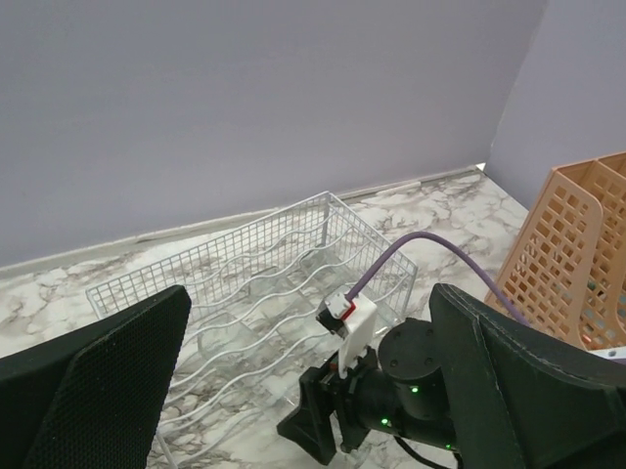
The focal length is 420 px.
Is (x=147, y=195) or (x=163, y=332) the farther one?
(x=147, y=195)

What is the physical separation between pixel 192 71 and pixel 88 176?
23.7cm

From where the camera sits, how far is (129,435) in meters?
0.105

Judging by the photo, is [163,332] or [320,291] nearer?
[163,332]

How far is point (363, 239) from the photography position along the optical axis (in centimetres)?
81.8

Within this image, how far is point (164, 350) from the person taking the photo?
12.7 cm

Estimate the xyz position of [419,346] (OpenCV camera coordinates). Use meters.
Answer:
(0.083, 0.088, 0.327)

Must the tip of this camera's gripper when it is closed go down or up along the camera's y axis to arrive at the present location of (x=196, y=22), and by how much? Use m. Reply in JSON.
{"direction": "up", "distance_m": 0.320}

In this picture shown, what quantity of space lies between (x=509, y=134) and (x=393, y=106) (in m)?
0.339

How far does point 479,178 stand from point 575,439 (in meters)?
1.027

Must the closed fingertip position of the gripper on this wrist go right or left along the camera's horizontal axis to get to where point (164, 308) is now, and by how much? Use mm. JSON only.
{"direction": "left", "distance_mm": 43}

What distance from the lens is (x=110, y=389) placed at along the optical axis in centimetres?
9.5

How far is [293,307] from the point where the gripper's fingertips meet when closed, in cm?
55.0

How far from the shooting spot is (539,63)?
0.876 metres

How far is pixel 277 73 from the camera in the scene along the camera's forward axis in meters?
0.702

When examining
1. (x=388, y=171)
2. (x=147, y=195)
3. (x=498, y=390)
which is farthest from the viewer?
(x=388, y=171)

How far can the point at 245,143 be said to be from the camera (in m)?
0.763

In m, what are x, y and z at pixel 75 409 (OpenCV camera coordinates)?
(-0.046, 0.034, 0.083)

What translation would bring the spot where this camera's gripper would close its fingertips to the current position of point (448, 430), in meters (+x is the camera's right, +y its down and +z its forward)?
(0.114, 0.142, 0.195)

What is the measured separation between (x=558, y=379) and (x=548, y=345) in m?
0.021

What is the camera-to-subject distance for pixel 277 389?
1.910 ft

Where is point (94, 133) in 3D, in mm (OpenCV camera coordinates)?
(-329, -152, 650)

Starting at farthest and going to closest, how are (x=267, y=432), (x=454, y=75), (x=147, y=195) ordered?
(x=454, y=75) > (x=147, y=195) > (x=267, y=432)

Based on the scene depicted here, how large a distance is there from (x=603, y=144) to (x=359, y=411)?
732mm

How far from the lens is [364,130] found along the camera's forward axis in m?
0.848

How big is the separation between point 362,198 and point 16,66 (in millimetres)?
624

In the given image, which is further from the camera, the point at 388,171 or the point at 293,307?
the point at 388,171
